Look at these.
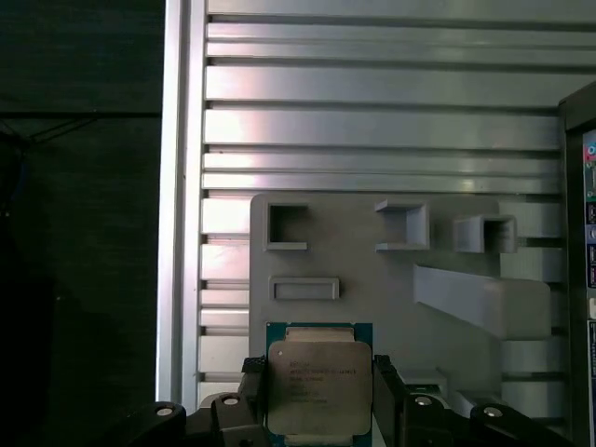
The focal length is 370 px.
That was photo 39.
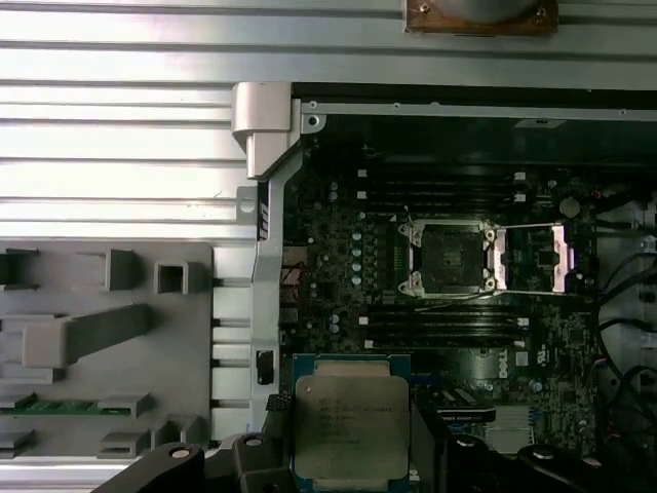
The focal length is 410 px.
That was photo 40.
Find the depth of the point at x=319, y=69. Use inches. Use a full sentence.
From the lens, the point at x=319, y=69 is about 16.4 inches away.
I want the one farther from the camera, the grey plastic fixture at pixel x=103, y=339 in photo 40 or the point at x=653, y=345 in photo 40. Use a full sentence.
From the camera's viewpoint, the farther of the grey plastic fixture at pixel x=103, y=339 in photo 40 and the point at x=653, y=345 in photo 40 is the point at x=653, y=345 in photo 40.
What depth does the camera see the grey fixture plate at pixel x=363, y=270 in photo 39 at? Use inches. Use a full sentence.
The grey fixture plate at pixel x=363, y=270 in photo 39 is at a depth of 12.5 inches.
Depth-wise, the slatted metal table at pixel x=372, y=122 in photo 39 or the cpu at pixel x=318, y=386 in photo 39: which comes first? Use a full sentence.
When the slatted metal table at pixel x=372, y=122 in photo 39 and the cpu at pixel x=318, y=386 in photo 39 are compared by distance to the camera, the closer is the cpu.
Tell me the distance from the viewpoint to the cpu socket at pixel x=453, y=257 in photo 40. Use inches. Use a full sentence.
Seen from the camera, the cpu socket at pixel x=453, y=257 in photo 40 lies at a depth of 15.2 inches.
